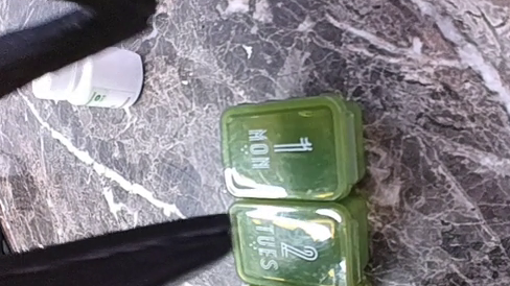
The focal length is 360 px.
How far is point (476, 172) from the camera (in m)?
0.099
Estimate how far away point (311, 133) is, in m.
0.095
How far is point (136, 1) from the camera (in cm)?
6.2
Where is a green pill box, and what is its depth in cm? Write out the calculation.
Location: (288, 149)
Endpoints: (290, 100), (295, 199)
Span in pixels = √((295 - 290)² + (199 - 100)²) = 99 px
Real span ≈ 2.7 cm
Distance from the camera = focal length × real span / span in pixels = 360 × 2.7 / 99 = 9.8 cm
